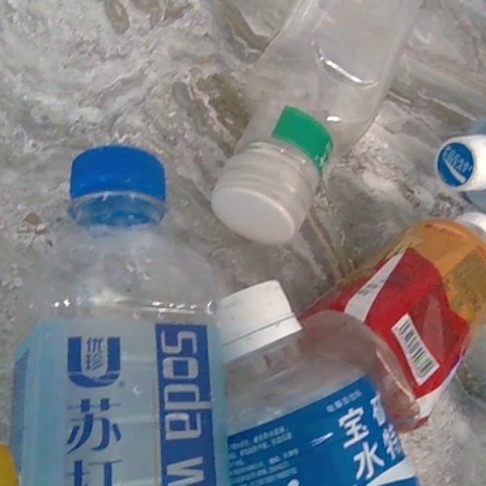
Query: In the camera image, which side of the red-orange labelled bottle at pixel (424, 298), left or right, is the one farther from the gripper?
[a] right
[b] left
Result: a
Query: A puck slides from the red-orange labelled bottle at pixel (424, 298) horizontally toward the left border of the image. Will it go over the image's central vertical line?
[a] yes
[b] no
Result: a
